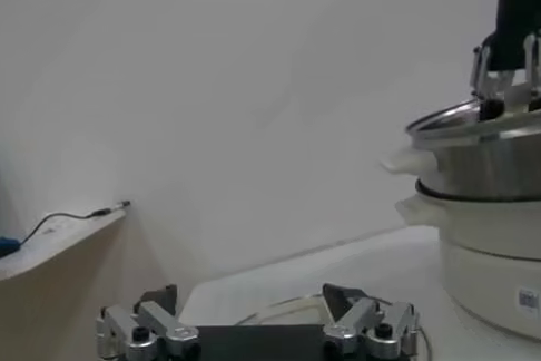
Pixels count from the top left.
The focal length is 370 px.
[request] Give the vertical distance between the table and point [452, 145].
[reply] It's 8.0 in up.
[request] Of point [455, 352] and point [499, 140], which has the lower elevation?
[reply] It's point [455, 352].
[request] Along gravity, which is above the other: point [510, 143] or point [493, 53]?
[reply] It's point [493, 53].
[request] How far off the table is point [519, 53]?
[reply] Its height is 10.5 in.
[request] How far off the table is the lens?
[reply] It's 10.8 in up.
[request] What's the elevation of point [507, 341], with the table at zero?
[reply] Its height is 0.0 in.
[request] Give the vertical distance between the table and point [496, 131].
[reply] Its height is 8.4 in.
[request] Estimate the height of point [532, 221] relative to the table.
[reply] It's 5.2 in up.
